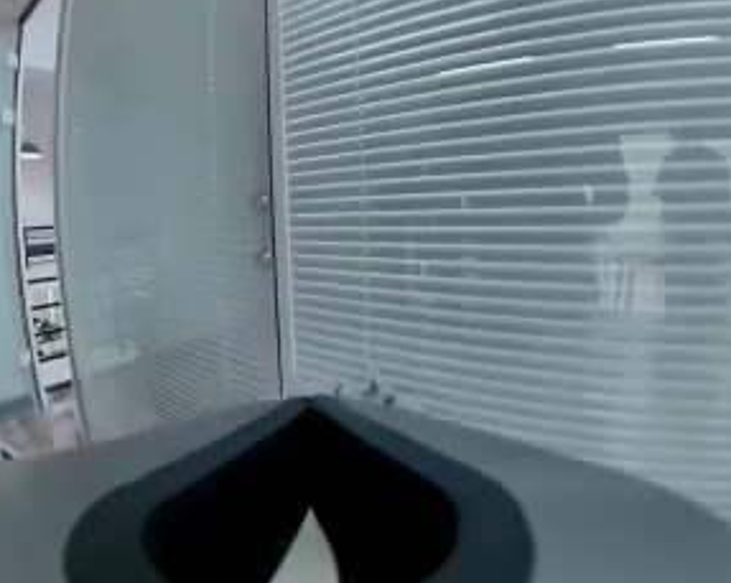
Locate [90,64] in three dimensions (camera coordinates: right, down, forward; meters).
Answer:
(-0.872, -0.682, 0.897)

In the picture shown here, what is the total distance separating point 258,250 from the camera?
2.186ft

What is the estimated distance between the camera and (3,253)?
163.1cm

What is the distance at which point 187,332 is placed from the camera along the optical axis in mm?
830

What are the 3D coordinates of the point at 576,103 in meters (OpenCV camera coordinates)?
(0.250, -0.207, 0.383)

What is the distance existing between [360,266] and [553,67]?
0.373 metres

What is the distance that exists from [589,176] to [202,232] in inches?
26.83

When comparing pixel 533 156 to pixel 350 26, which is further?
pixel 350 26

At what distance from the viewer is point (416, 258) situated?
52.8 centimetres

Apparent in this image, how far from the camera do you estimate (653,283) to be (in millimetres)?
394

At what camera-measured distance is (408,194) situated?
0.511m

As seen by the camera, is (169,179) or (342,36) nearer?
(342,36)

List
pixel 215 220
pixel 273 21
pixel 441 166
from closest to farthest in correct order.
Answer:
pixel 441 166
pixel 273 21
pixel 215 220

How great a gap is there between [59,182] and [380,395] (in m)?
1.370

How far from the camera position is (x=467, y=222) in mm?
482

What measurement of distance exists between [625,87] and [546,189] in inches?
5.90

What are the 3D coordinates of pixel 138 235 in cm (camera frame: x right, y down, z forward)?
(-57.0, -12.4, 86.9)

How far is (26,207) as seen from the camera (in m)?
1.757

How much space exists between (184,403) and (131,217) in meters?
0.491

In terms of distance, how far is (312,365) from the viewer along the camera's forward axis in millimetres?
654

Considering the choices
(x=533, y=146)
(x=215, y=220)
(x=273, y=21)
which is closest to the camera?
(x=533, y=146)

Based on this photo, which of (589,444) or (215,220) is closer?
(589,444)

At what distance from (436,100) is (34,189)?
2.439 metres
